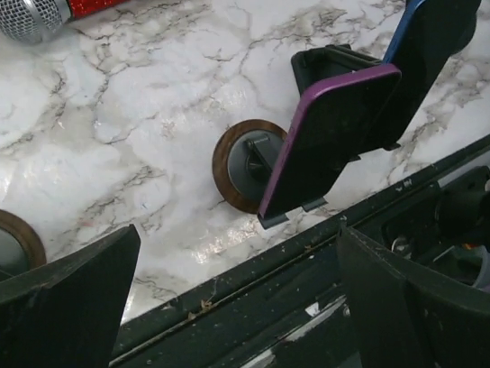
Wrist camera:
Query: Is the red microphone at a distance of less than 10 cm from the tips of the gripper fingers? Return a boolean.
Result: False
Query: The blue-edged phone located at (x=436, y=18) sits on which side of the fingers, left or right?
Result: Right.
Query: how much further does the gripper need to advance to be level with the blue-edged phone located at (x=436, y=18)
No need to be exact.
Result: 17 cm.
